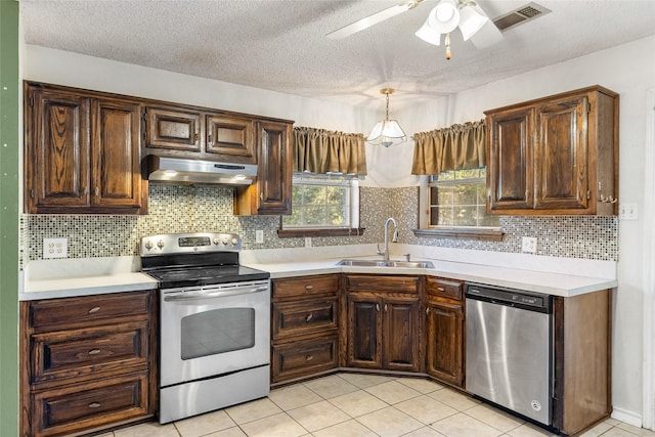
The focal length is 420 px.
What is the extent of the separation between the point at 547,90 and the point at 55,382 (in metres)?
3.85

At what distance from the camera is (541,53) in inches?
117

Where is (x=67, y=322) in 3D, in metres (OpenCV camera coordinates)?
(-1.53, 0.61, 2.49)

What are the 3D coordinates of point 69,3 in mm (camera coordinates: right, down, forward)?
(-1403, -1167, 2301)

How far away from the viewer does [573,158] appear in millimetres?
2736

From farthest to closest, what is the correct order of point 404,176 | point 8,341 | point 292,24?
point 404,176 > point 292,24 > point 8,341

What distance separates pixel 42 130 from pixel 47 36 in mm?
628

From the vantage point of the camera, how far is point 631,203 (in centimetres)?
275

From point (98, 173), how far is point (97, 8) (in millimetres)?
1013

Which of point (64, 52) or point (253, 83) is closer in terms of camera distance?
point (64, 52)

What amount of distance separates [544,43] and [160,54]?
264 centimetres

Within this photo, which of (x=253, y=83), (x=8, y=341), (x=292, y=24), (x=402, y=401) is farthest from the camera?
(x=253, y=83)

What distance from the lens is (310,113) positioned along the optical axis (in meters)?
4.14

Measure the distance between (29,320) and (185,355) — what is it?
35.9 inches

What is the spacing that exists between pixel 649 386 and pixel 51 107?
416cm

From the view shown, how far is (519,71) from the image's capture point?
3.32 metres

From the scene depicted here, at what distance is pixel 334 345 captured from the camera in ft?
11.5

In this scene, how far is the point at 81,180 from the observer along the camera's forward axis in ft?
9.05

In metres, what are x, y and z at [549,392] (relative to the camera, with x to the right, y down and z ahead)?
(1.34, 1.05, 2.56)

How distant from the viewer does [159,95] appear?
3342 mm

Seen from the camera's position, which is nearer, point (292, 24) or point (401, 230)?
point (292, 24)

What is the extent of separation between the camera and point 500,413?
9.29ft
